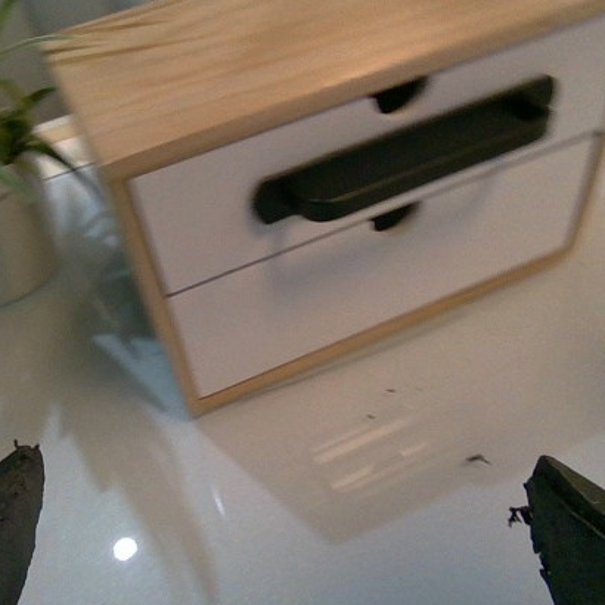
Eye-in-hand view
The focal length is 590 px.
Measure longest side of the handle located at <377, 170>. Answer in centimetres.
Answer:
18.2
